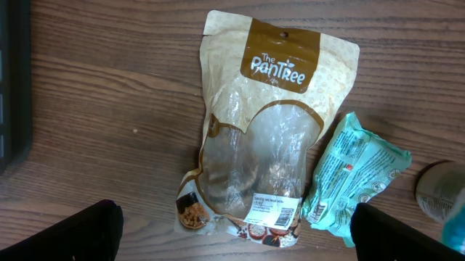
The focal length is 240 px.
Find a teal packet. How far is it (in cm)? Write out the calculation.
Location: (362, 162)
Edge pixels: (316, 228), (379, 137)
Span in pixels = √((379 - 316)² + (228 - 137)²) = 111 px
Actual span ≈ 11.5 cm
Distance = focal length × actual span / span in pixels = 240 × 11.5 / 111 = 24.9 cm
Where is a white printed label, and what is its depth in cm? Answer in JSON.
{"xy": [273, 209], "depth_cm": 22.8}
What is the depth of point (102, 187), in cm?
26.3
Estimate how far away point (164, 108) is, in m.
0.248
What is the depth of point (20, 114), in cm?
22.5
